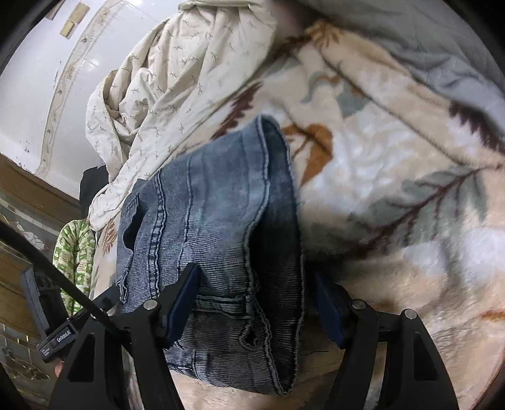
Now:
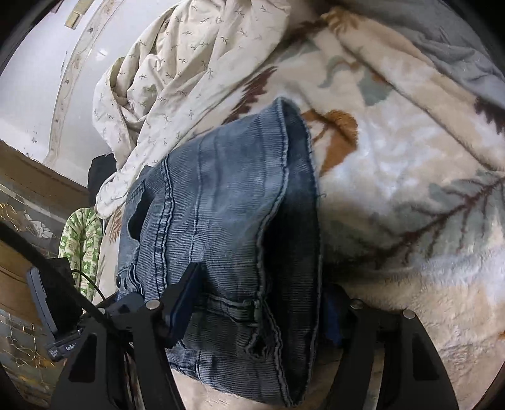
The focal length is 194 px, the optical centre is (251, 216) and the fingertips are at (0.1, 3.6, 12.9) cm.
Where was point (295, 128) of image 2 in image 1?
[275, 143]
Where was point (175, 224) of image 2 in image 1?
[167, 233]
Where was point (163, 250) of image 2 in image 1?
[156, 258]
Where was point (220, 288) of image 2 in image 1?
[211, 287]
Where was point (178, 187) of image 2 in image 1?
[170, 199]
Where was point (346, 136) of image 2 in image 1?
[323, 147]
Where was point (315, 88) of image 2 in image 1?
[297, 103]
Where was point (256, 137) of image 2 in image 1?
[239, 153]
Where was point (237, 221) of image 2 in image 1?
[224, 228]
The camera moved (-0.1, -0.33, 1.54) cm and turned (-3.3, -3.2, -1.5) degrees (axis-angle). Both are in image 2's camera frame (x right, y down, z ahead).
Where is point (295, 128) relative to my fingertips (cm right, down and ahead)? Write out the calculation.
In image 1: (275, 143)
Lens distortion: small
Without the rotation = (275, 143) rotated by (3.3, 3.2, 1.5) degrees = (289, 130)
Shift in x = 289 - 295 = -6 px, too small to triangulate
Estimated depth ~ 11.1 cm
Right of the camera ~ 2.7 cm
Down from the camera ~ -5.5 cm
From the fingertips = (right, down, depth) - fingertips = (2.7, -5.5, 11.1) - (0.1, 3.6, 12.9) = (2.6, -9.1, -1.8) cm
Between the fingers? no
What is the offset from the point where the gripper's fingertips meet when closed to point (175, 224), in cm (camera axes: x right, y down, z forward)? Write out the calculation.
In image 1: (167, 233)
Lens distortion: small
Without the rotation = (167, 233) rotated by (3.3, 3.2, 1.5) degrees = (180, 220)
Shift in x = 180 - 175 = 5 px, too small to triangulate
Estimated depth ~ 14.1 cm
Right of the camera ~ -5.9 cm
Down from the camera ~ 0.6 cm
From the fingertips = (right, down, depth) - fingertips = (-5.9, 0.6, 14.1) - (0.1, 3.6, 12.9) = (-6.0, -3.0, 1.2) cm
Between the fingers? no
